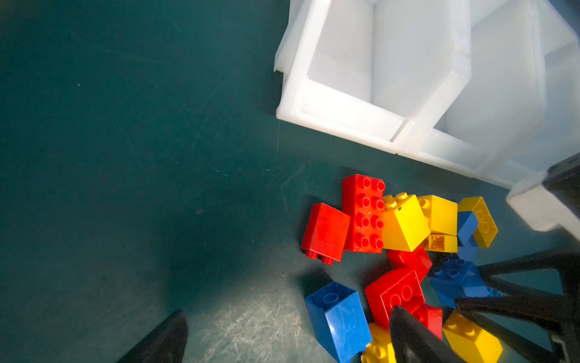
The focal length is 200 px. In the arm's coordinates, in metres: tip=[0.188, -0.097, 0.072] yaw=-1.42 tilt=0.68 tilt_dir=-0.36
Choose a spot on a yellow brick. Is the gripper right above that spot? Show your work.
Yellow brick: at (405, 230)
Where the gripper would land: (252, 276)
Gap right in the picture ≈ 0.128 m
Gap up in the picture ≈ 0.030 m
Picture right, in the arm's axes = (cos(yaw), sin(yaw)) = (cos(-1.42), sin(-1.42)) = (0.150, -0.989)
Picture up, in the arm's axes = (-sin(yaw), cos(yaw)) = (0.989, 0.150)
Move = gap right × picture right + gap up × picture up = 0.128 × (0.150, -0.989) + 0.030 × (0.989, 0.150) = (0.049, -0.122) m
Goal = tip + move = (0.188, -0.097) + (0.049, -0.122) = (0.237, -0.219) m
Length of the move = √(0.049² + (-0.122)²) = 0.131 m
Lined up (within 0.02 m)? 0.131 ≥ 0.02, so no
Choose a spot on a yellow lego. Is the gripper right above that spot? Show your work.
Yellow lego: at (472, 204)
Where the gripper would land: (252, 276)
Gap right in the picture ≈ 0.255 m
Gap up in the picture ≈ 0.054 m
Picture right, in the arm's axes = (cos(yaw), sin(yaw)) = (cos(-1.42), sin(-1.42)) = (0.150, -0.989)
Picture up, in the arm's axes = (-sin(yaw), cos(yaw)) = (0.989, 0.150)
Move = gap right × picture right + gap up × picture up = 0.255 × (0.150, -0.989) + 0.054 × (0.989, 0.150) = (0.092, -0.244) m
Goal = tip + move = (0.188, -0.097) + (0.092, -0.244) = (0.280, -0.341) m
Length of the move = √(0.092² + (-0.244)²) = 0.261 m
Lined up (within 0.02 m)? 0.261 ≥ 0.02, so no
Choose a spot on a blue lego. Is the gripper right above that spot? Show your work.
Blue lego: at (335, 306)
Where the gripper would land: (252, 276)
Gap right in the picture ≈ 0.054 m
Gap up in the picture ≈ -0.018 m
Picture right, in the arm's axes = (cos(yaw), sin(yaw)) = (cos(-1.42), sin(-1.42)) = (0.150, -0.989)
Picture up, in the arm's axes = (-sin(yaw), cos(yaw)) = (0.989, 0.150)
Move = gap right × picture right + gap up × picture up = 0.054 × (0.150, -0.989) + (-0.018) × (0.989, 0.150) = (-0.010, -0.056) m
Goal = tip + move = (0.188, -0.097) + (-0.010, -0.056) = (0.178, -0.153) m
Length of the move = √((-0.010)² + (-0.056)²) = 0.057 m
Lined up (within 0.02 m)? 0.057 ≥ 0.02, so no
